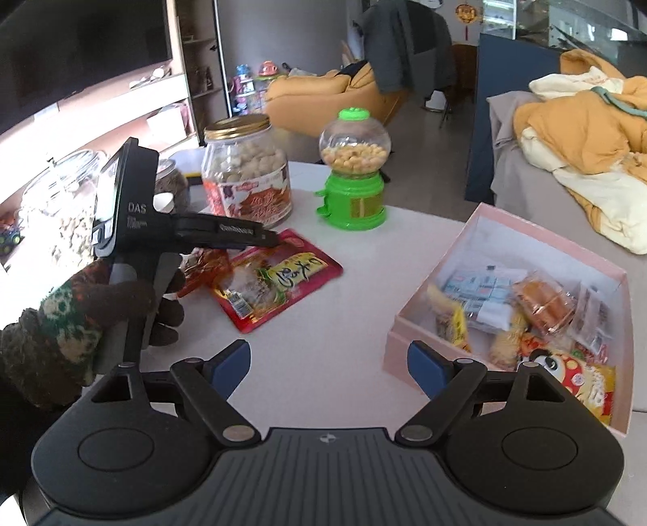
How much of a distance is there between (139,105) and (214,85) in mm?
768

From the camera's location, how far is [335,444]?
5.3 centimetres

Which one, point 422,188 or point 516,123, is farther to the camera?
point 422,188

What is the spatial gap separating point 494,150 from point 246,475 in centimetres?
149.8

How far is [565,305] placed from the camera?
210 millimetres

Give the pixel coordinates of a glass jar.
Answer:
(247, 170)

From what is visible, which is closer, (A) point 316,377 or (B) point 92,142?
(A) point 316,377

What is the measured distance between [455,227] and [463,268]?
10.6cm

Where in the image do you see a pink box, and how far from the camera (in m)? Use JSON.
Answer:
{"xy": [506, 227], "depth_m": 0.283}

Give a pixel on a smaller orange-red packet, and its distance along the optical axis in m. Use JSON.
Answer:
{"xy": [206, 267], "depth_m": 0.310}

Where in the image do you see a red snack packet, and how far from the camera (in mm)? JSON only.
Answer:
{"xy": [275, 283], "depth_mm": 295}

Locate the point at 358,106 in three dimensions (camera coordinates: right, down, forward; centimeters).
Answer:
(13.9, -77.7, 123.9)

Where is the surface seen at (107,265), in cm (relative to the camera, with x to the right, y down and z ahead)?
(-19.2, -0.8, 21.2)

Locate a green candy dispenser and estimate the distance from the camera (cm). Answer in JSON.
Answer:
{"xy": [354, 170], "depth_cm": 33.7}

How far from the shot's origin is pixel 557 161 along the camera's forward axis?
649 mm

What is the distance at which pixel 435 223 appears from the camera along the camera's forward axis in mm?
384

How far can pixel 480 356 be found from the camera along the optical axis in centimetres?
22.4

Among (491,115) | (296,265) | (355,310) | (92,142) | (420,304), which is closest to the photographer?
(420,304)

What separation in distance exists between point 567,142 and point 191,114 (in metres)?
2.237

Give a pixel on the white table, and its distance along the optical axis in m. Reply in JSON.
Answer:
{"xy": [324, 324], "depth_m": 0.272}

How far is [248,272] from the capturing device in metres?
0.311

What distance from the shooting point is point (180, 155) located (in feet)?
3.034

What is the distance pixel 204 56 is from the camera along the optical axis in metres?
1.811
